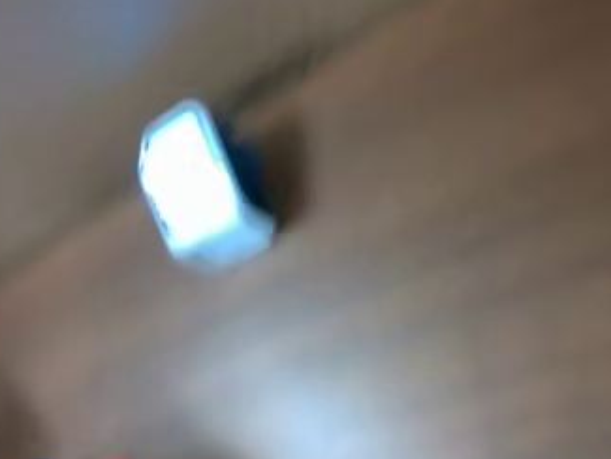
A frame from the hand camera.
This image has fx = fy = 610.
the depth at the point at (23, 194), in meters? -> Approximately 0.716 m.
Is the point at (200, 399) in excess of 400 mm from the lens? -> Yes
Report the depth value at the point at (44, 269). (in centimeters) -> Maybe 80.2 cm.
